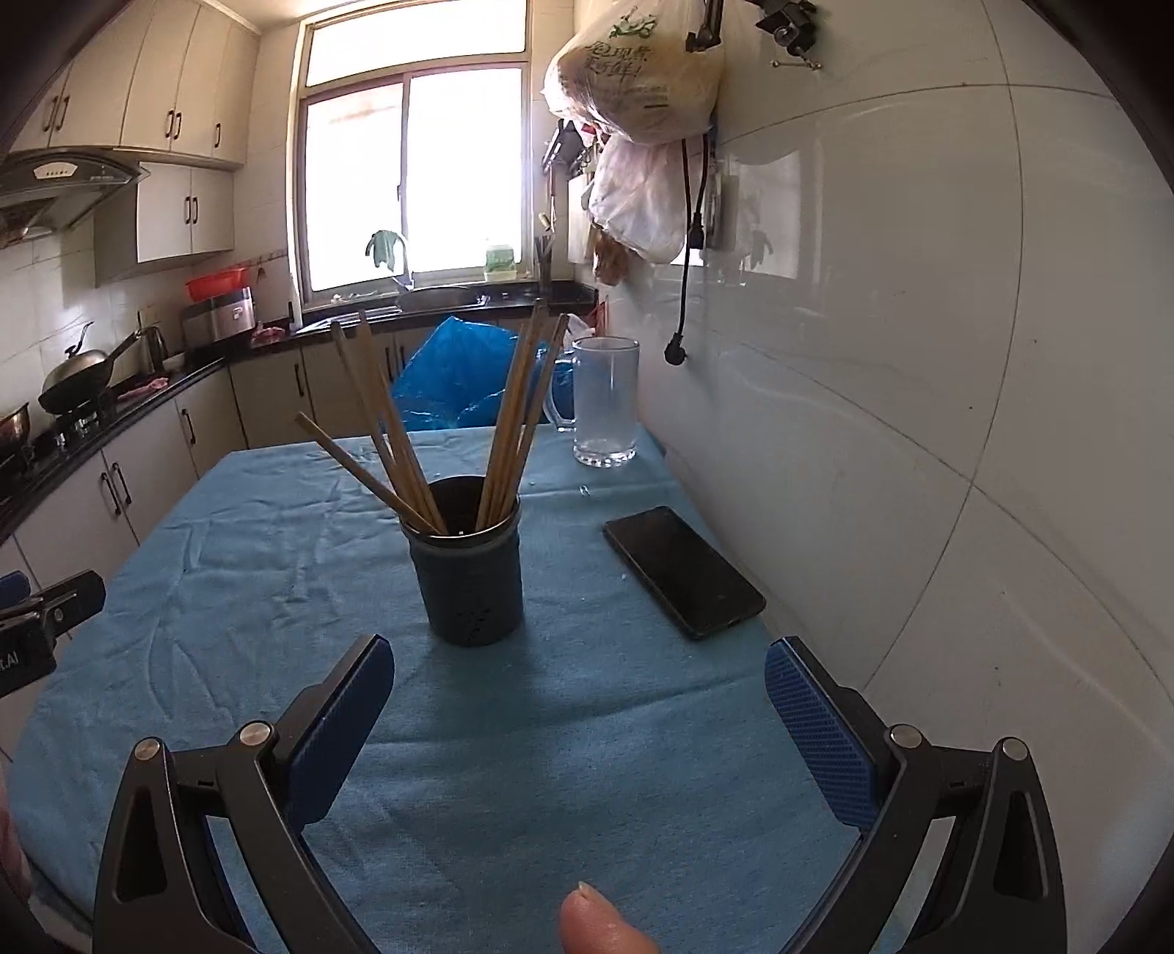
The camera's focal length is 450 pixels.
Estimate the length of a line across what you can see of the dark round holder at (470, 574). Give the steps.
Real size: about 12.2 cm
Opposite edges: (459, 476), (464, 645)
Size in pixels = sqrt((464 - 459)^2 + (645 - 476)^2) = 169 px
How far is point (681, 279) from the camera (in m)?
0.70
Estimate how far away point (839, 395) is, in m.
0.37
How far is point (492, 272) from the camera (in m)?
1.83
